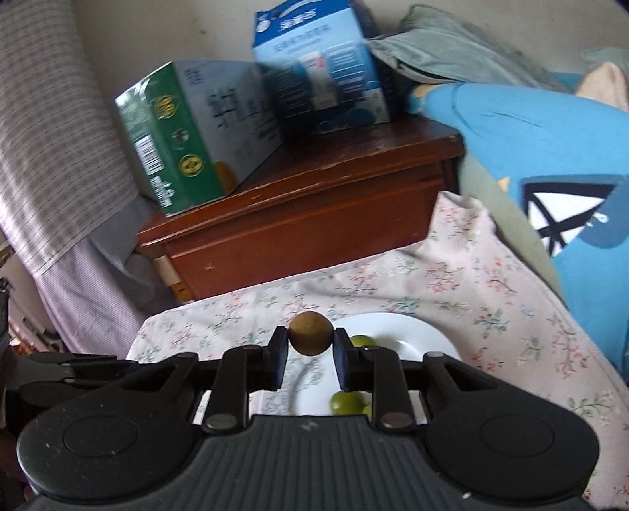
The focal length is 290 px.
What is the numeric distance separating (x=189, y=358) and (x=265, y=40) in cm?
63.0

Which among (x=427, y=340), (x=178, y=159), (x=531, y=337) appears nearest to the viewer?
(x=531, y=337)

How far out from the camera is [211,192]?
376mm

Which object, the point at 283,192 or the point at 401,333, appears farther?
the point at 283,192

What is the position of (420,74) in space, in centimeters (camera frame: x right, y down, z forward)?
(16.1, -27.5, 37.0)

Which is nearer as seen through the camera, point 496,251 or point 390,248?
point 496,251

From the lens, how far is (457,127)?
0.33 meters

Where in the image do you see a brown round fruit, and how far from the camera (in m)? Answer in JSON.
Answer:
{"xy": [311, 333], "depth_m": 0.139}

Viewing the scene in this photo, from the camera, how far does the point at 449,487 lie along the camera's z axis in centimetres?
3.6

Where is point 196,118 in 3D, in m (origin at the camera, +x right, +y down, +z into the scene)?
(-0.148, -0.175, 0.328)

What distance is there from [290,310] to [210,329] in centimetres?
13.6

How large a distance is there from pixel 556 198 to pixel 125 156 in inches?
36.07

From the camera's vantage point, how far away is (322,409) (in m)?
0.27

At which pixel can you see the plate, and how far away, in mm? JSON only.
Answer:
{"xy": [412, 329], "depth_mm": 307}

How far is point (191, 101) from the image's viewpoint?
1.046 ft

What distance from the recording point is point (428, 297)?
35.4 cm

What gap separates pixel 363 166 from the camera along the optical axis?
1.143 ft

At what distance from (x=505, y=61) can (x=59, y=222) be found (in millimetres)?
914

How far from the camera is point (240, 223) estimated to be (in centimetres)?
41.1
